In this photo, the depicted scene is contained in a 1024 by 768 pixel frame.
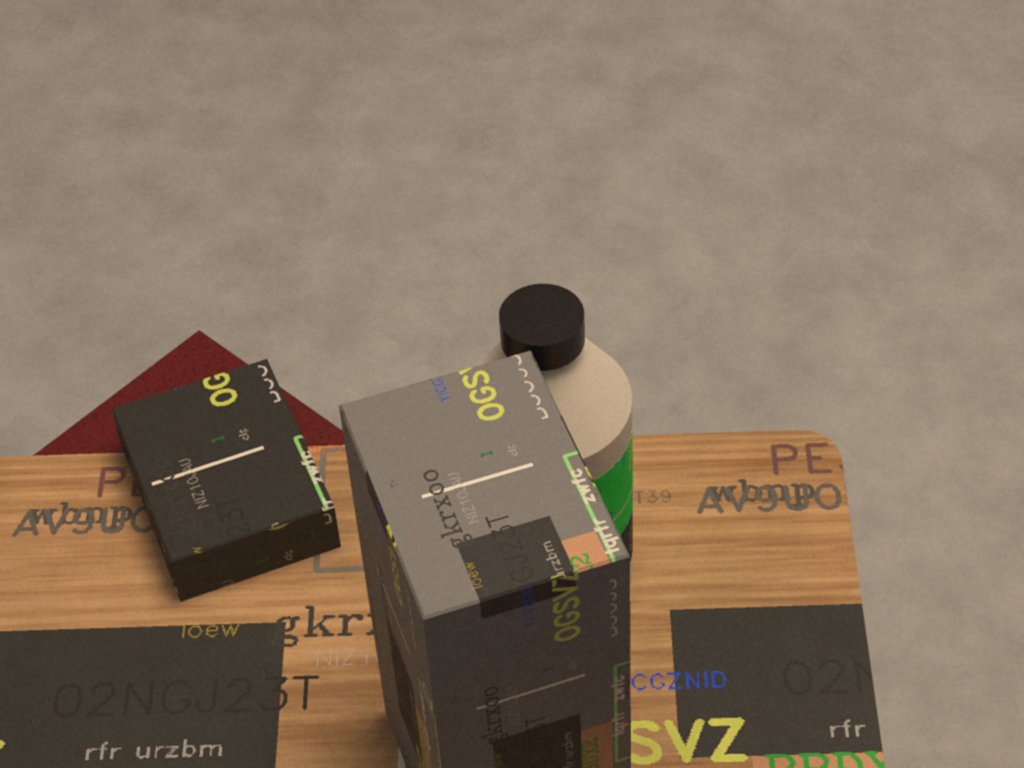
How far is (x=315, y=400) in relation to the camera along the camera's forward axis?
1.92 m

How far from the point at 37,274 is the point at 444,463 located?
1406 millimetres

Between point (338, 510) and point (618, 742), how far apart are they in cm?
21.2

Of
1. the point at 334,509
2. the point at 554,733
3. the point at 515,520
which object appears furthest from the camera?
the point at 334,509

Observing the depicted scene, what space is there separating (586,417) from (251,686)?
177 millimetres

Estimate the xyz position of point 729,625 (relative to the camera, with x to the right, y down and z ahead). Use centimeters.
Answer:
(8.5, 9.4, 86.5)

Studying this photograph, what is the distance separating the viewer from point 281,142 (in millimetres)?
2138

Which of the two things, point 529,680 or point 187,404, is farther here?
point 187,404

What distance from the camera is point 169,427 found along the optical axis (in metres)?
0.91

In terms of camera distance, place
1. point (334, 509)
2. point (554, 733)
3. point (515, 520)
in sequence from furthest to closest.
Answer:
point (334, 509) > point (554, 733) > point (515, 520)

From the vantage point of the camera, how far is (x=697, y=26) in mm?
2227

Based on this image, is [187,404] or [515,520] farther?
[187,404]

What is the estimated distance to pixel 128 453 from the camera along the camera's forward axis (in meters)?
0.90

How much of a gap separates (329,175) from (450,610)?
1479 mm

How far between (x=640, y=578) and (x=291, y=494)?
142mm

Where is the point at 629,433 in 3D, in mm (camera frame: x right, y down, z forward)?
(43, 18, 811)

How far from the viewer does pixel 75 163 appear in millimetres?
2131

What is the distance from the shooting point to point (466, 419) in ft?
2.31

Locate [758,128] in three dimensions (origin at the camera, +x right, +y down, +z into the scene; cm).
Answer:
(23.5, -24.4, 212.3)

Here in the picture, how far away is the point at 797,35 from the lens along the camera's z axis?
2.21 meters

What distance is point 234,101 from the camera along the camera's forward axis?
2.18 m

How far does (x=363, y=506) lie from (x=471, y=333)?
1.24m

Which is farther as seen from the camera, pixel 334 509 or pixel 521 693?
pixel 334 509
